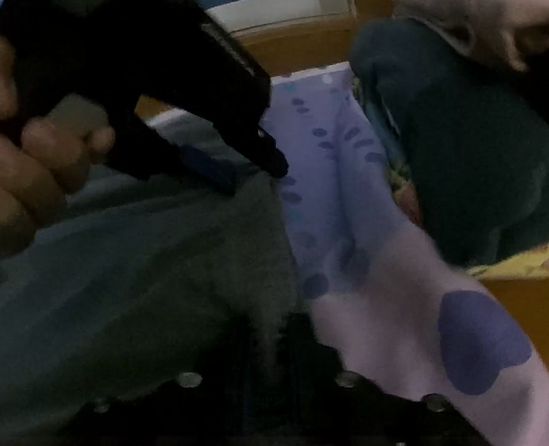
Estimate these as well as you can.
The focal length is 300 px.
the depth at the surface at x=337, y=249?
14.7 cm
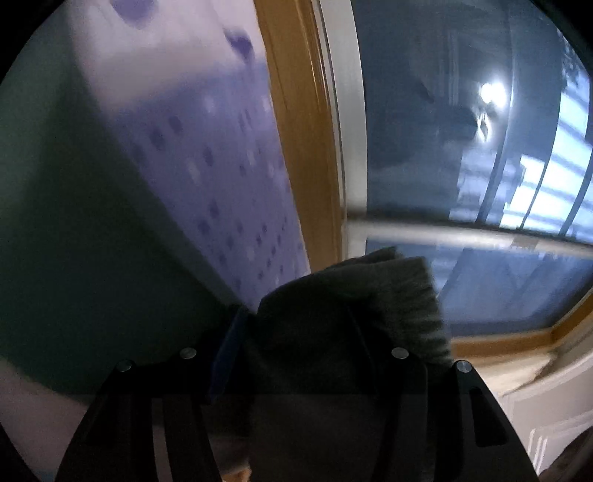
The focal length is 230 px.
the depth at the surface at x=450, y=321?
80.4 cm
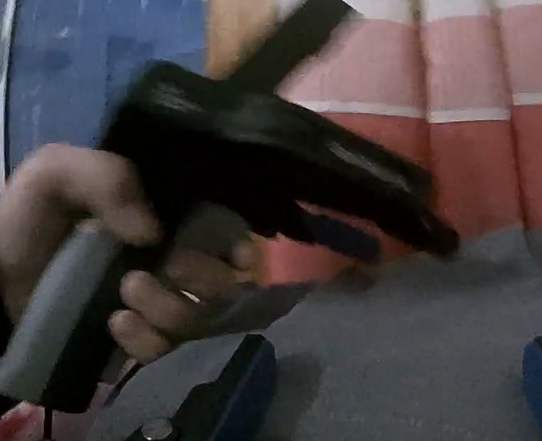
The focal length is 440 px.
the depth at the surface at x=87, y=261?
16.4 cm
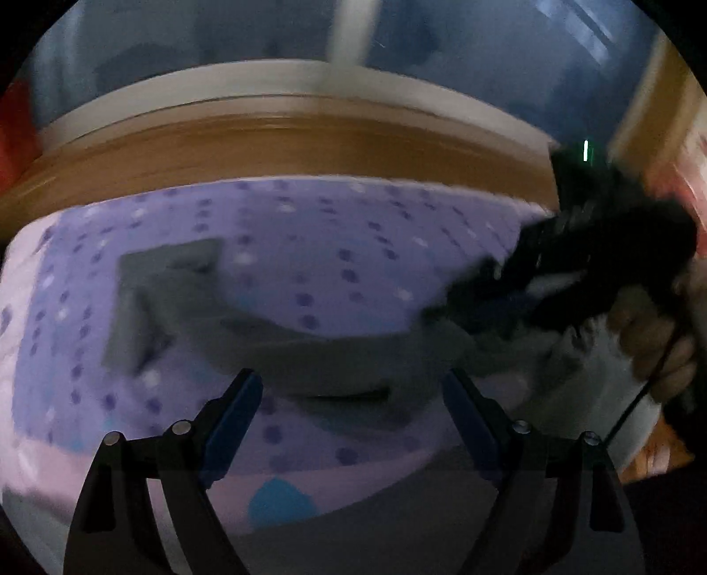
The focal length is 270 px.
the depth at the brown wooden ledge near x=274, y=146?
25.0 cm
